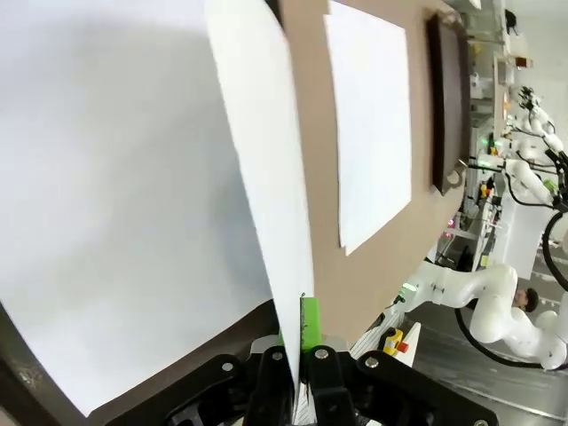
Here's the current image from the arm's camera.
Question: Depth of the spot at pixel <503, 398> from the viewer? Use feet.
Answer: 10 feet

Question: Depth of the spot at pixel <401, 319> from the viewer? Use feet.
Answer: 4 feet

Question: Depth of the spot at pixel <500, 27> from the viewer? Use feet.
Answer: 8 feet

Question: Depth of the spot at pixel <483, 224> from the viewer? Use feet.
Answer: 7 feet

